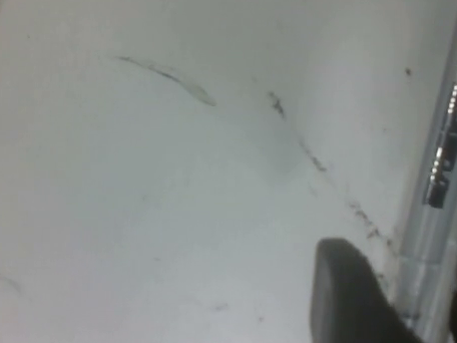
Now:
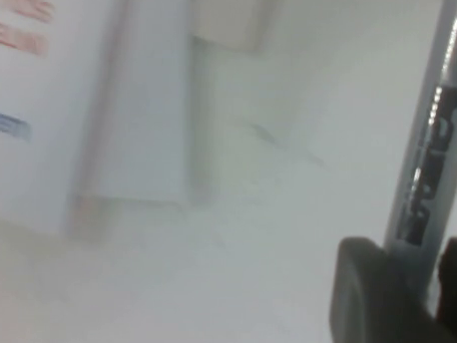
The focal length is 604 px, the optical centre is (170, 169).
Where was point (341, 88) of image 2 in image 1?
[60, 148]
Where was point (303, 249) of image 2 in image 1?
out of view
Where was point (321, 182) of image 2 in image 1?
[24, 262]
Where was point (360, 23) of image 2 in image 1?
[93, 64]
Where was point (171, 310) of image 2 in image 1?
out of view
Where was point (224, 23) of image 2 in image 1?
out of view
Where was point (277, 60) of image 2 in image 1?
out of view
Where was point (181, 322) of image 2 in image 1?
out of view
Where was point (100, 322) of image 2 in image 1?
out of view
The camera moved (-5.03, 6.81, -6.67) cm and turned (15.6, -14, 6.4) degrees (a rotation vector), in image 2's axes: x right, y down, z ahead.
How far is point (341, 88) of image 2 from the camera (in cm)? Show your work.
Same point in image 1: (60, 148)
Lens distortion: small
With the camera's turn undone = (60, 148) rotated by (-15.6, 14, -6.4) degrees = (216, 319)
Parallax in y = 319 - 88 = 231 px
Pixels from centre = 319 - 169 = 150 px
Depth = (focal length · move down - pixels from centre · move ahead) / parallax = (604 · 6.81 - 150 · (-6.67)) / 231 = (4113.24 - (-1000.5)) / 231 = 5113.74 / 231 = 22.1 cm
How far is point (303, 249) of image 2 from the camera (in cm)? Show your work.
Same point in image 1: out of view, so can't triangulate
Depth by eye ≈ 22.8 cm
